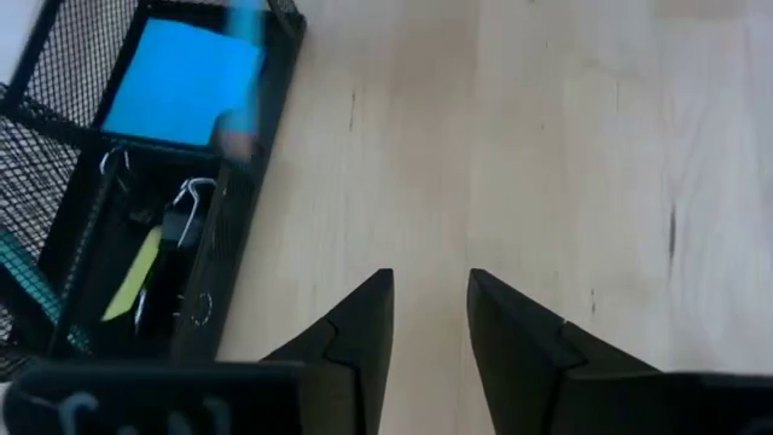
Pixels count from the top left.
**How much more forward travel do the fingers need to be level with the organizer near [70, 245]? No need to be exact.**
9 cm.

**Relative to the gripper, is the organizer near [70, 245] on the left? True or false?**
true

